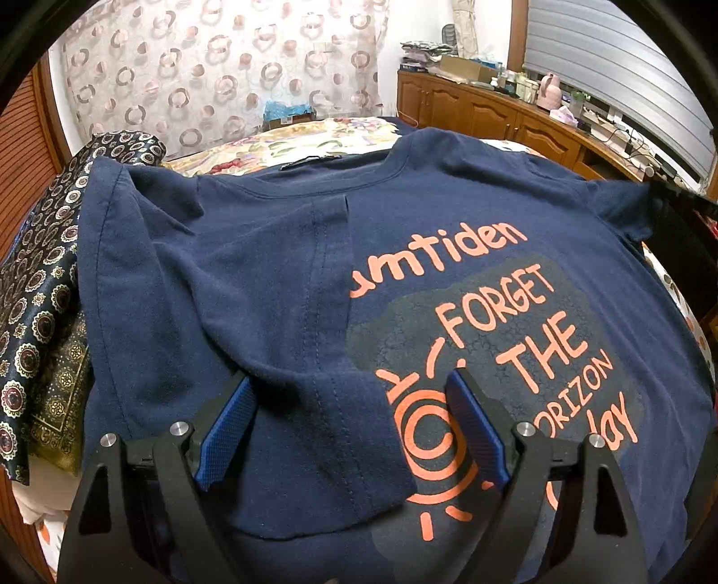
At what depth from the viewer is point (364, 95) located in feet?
5.293

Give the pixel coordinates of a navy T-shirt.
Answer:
[278,279]

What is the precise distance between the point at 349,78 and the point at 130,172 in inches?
78.93

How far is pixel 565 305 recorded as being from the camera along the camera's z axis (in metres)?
0.136

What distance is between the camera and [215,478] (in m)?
0.061

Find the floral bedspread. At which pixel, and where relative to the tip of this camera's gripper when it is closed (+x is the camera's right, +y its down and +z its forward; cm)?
(313, 144), offset (-15.1, -65.5, 82.7)

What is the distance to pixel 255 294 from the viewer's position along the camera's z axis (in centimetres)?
13.8

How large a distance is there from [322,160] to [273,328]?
0.182m

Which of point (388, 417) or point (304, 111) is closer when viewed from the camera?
point (388, 417)

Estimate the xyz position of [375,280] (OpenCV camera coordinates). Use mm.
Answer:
(12, -12, 149)

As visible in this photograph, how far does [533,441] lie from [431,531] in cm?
5.6

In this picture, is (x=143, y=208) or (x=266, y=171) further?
(x=266, y=171)

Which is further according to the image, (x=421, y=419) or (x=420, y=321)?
(x=420, y=321)

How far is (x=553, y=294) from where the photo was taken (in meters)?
0.142

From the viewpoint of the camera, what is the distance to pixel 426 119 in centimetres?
158.0

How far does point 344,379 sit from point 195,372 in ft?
0.241

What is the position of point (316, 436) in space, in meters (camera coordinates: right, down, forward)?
(-0.013, 0.047, 0.090)

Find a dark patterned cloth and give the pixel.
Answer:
(44, 288)

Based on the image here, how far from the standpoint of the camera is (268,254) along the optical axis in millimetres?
155

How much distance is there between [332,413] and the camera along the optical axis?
3.49 inches
